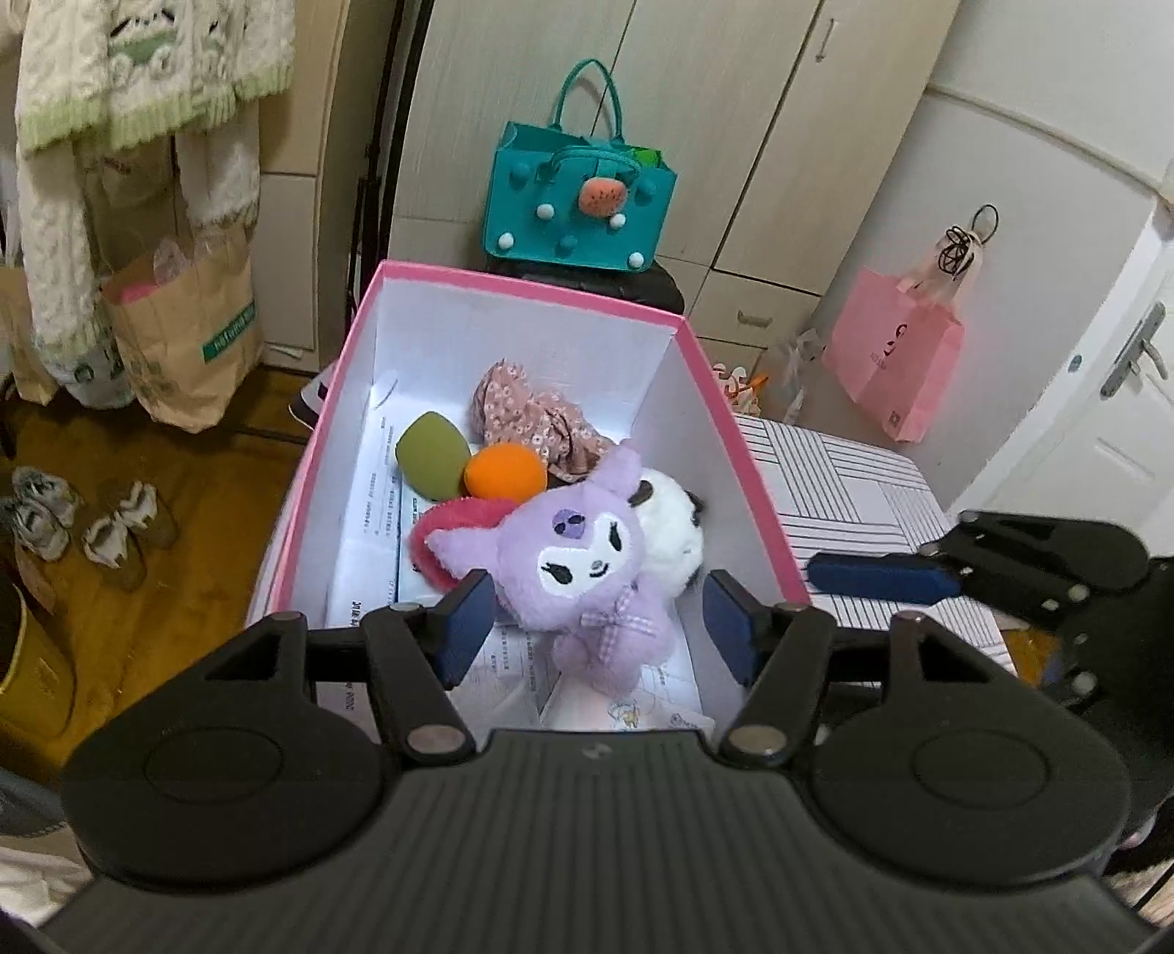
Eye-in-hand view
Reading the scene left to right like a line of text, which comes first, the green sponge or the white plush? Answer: The green sponge.
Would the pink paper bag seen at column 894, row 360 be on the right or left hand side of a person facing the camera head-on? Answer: Left.
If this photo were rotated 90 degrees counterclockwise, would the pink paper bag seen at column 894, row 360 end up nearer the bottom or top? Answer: Top.
